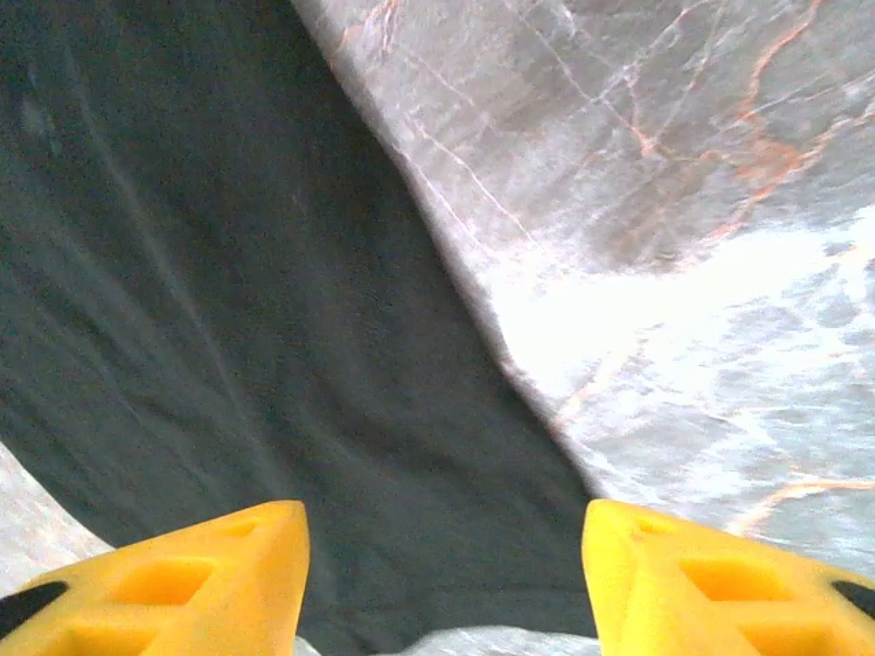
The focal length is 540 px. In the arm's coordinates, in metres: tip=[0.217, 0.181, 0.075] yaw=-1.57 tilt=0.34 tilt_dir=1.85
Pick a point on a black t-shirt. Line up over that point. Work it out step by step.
Black t-shirt: at (235, 317)
Going straight down, the gripper lands at: (519, 343)
Gap right in the picture ≈ -0.088 m
Gap up in the picture ≈ -0.006 m (measured in the arm's xy plane; from this camera angle, the point appears above the landing spot)
Picture right, in the arm's axes = (cos(yaw), sin(yaw)) = (cos(-1.57), sin(-1.57)) = (0.001, -1.000)
Picture up, in the arm's axes = (-sin(yaw), cos(yaw)) = (1.000, 0.001)
Move = gap right × picture right + gap up × picture up = -0.088 × (0.001, -1.000) + (-0.006) × (1.000, 0.001) = (-0.006, 0.088) m
New position = tip + move = (0.217, 0.181) + (-0.006, 0.088) = (0.211, 0.269) m
Distance to move = √((-0.006)² + 0.088²) = 0.088 m
Lined up to begin with (within 0.02 m)? 0.088 ≥ 0.02, so no
